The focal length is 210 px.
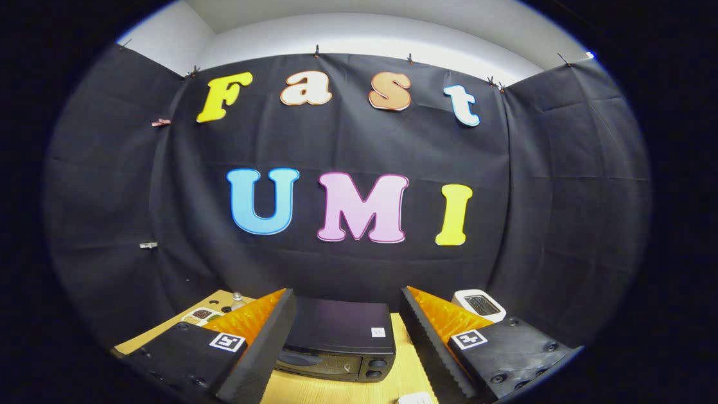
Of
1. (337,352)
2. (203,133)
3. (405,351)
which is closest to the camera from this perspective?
(337,352)

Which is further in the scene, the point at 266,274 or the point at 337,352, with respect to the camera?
the point at 266,274

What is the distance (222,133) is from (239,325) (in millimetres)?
975

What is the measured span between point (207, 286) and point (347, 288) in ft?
2.257

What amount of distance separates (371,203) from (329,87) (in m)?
0.626

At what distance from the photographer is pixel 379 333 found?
0.370m

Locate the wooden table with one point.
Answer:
[320, 403]

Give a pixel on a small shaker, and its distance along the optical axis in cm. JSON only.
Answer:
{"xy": [237, 298], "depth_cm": 47.9}

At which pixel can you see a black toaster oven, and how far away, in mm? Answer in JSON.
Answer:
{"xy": [340, 339], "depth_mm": 344}

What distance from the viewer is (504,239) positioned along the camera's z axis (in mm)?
884

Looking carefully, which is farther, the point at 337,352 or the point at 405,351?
the point at 405,351

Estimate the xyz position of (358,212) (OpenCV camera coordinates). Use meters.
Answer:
(-0.001, 0.047, 0.831)

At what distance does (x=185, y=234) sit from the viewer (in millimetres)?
737

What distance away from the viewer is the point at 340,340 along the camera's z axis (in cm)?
34.3

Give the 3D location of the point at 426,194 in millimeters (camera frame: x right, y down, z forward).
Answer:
(286, -35, 857)

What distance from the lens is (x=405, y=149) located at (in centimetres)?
84.7

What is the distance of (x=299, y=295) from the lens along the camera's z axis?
31.73 inches

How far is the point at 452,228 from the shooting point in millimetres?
867

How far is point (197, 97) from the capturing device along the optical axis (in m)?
0.723

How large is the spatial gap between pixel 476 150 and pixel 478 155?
27 millimetres

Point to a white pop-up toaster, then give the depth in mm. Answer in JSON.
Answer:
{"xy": [479, 304], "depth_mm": 493}
